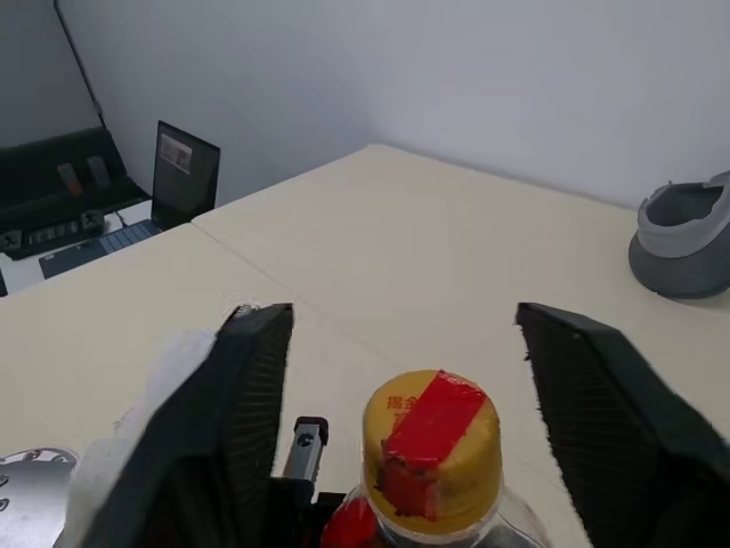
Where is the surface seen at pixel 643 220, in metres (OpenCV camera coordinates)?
(0.266, -0.054, 0.424)

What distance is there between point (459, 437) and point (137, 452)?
0.05 m

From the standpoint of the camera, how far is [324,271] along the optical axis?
510mm

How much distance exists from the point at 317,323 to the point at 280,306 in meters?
0.34

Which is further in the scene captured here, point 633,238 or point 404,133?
point 404,133

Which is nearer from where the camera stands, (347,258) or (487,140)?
(347,258)

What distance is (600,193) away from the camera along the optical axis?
1.923 ft

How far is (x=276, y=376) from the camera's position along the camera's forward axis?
8.5cm

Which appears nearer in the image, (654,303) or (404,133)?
(654,303)

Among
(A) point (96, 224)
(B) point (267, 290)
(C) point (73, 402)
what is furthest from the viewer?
(A) point (96, 224)

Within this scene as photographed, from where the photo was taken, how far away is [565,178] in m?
0.62

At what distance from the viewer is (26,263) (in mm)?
891

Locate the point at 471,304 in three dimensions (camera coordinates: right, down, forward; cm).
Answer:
(10.3, 2.6, 43.2)

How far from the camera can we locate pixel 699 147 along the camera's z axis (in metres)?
0.48

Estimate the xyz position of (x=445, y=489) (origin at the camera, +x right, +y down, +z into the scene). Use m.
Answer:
(0.014, 0.038, 0.080)

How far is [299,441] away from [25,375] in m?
0.37

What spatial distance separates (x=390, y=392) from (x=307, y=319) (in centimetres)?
35.4

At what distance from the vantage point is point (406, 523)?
0.278 feet

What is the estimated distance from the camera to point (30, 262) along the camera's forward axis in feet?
2.92

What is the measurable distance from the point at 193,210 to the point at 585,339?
90.4 centimetres

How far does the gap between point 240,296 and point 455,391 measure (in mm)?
423

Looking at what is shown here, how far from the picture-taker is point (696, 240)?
38.3 cm

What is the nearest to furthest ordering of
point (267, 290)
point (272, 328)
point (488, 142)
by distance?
point (272, 328), point (267, 290), point (488, 142)
